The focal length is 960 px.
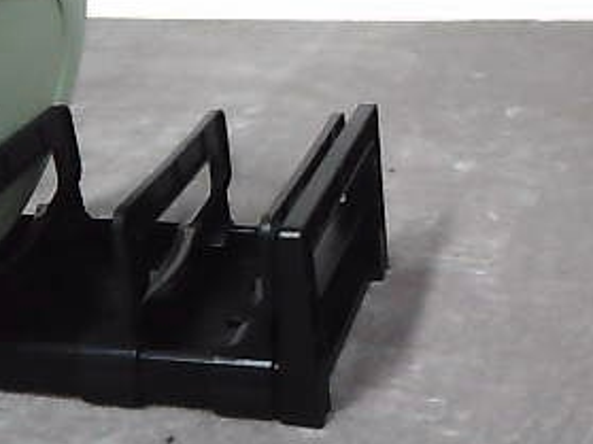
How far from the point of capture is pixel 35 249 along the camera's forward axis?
0.43 metres

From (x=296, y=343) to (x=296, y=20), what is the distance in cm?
52.2

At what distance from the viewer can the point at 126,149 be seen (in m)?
0.60

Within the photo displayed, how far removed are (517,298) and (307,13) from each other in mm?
471

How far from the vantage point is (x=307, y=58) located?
71.7 centimetres

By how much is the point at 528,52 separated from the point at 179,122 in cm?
25.3

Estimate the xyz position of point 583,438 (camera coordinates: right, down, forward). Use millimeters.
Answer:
(98, 74, 316)

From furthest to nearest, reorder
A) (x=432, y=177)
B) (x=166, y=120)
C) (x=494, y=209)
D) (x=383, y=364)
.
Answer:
(x=166, y=120), (x=432, y=177), (x=494, y=209), (x=383, y=364)

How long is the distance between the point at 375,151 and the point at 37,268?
0.509 ft

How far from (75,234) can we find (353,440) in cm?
18.6

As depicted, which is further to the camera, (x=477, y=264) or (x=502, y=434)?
(x=477, y=264)

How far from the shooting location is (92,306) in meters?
0.41

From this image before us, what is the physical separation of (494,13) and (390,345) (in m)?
0.46

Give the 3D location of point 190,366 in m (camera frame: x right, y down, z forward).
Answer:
(-0.039, 0.053, 0.349)

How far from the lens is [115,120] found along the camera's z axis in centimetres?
64.1

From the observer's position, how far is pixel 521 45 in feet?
2.30

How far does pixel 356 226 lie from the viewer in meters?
0.39

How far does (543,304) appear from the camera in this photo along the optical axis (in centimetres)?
39.3

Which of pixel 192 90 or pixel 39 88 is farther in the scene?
pixel 192 90

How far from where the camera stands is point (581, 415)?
328 millimetres

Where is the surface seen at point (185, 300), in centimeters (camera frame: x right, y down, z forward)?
(-4.6, 3.3, 40.6)

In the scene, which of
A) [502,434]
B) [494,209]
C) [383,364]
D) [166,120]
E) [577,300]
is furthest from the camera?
[166,120]

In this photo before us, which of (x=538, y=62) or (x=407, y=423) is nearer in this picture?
(x=407, y=423)
